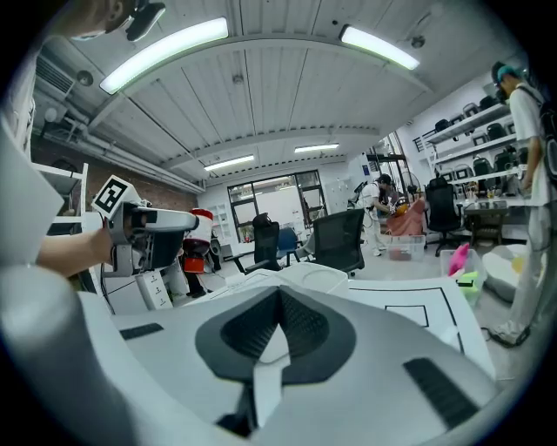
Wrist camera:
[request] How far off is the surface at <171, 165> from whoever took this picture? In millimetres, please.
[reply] roughly 2473 mm
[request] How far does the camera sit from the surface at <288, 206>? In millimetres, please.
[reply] roughly 4216 mm
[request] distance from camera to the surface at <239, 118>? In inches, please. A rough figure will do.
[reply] roughly 79 in
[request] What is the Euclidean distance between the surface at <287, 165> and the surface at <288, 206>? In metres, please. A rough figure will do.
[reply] roughly 1.38 m
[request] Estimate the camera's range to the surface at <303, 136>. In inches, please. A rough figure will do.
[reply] roughly 106 in
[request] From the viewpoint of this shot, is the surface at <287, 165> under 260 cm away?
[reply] nope
